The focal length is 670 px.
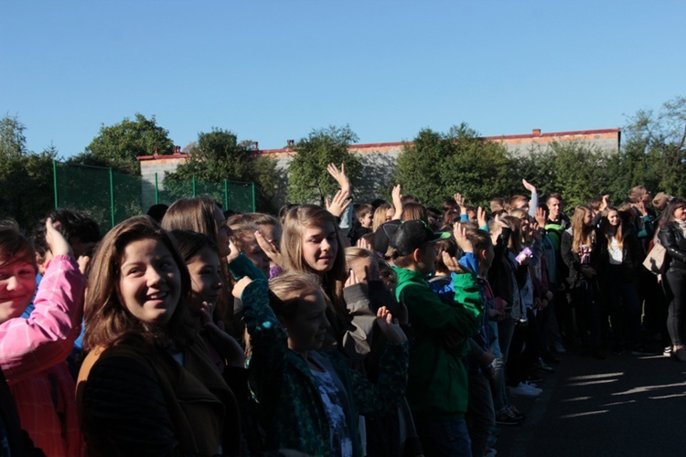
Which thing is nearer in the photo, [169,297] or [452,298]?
[169,297]

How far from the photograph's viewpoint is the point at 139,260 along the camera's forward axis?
207 cm

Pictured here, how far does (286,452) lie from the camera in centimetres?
213

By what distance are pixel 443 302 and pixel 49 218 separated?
2349 millimetres

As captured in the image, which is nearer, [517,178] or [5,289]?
[5,289]

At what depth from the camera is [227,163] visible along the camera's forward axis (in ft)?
149

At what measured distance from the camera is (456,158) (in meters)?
40.1

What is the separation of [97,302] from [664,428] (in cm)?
600

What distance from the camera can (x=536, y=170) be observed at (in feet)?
133

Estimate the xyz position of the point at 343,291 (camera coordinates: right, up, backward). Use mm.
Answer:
(2, -319, -3436)

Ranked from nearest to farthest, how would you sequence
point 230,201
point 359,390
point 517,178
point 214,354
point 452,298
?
point 214,354
point 359,390
point 452,298
point 230,201
point 517,178

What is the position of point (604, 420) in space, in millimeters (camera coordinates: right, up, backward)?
(2586, -1906, -6676)

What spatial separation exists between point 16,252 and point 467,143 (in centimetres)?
4077

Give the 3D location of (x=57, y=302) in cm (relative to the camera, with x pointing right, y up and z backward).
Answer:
(-93, -24, -219)

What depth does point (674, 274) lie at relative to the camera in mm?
9719

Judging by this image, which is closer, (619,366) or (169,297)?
(169,297)

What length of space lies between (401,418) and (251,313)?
1.48 meters

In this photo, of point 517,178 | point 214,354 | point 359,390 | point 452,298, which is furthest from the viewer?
point 517,178

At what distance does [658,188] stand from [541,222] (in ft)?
98.3

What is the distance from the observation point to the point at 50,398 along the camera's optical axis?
232cm

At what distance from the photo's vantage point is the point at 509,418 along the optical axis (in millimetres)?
6641

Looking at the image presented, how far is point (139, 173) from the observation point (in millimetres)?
52125

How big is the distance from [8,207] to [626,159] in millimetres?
32772
